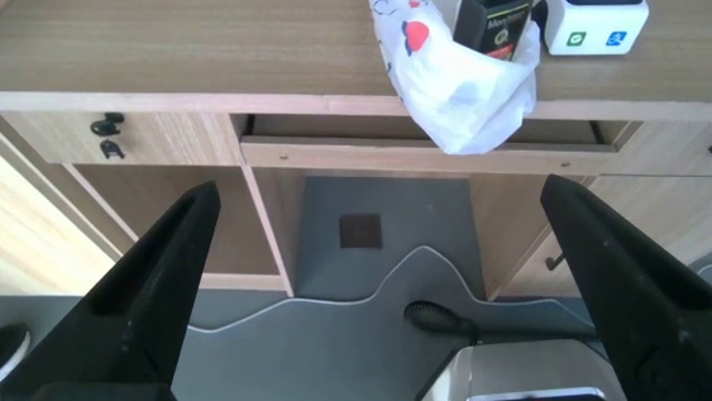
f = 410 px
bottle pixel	no bottle in this image
closer to viewer the spot at pixel [373, 160] vs the bag at [460, 89]	the bag at [460, 89]
depth at the spot at pixel [57, 278]	89.3 centimeters
distance camera to the spot at pixel [611, 80]	48.5 centimeters
